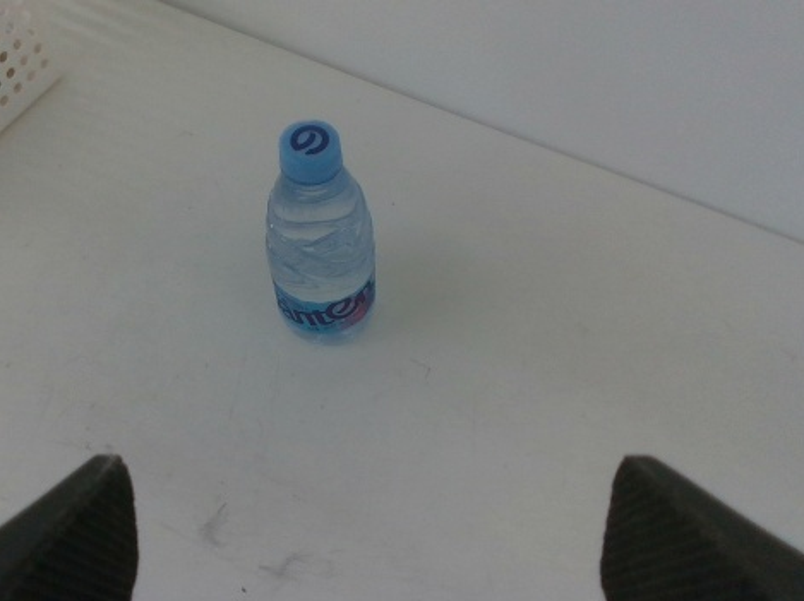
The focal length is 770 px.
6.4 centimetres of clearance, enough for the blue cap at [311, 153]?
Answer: Yes.
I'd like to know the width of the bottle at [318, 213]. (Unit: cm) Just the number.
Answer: 5.7
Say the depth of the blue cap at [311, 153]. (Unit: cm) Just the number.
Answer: 37.2
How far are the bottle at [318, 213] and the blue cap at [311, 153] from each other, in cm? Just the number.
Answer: 3.7
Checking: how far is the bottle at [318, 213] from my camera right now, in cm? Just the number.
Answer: 39.9
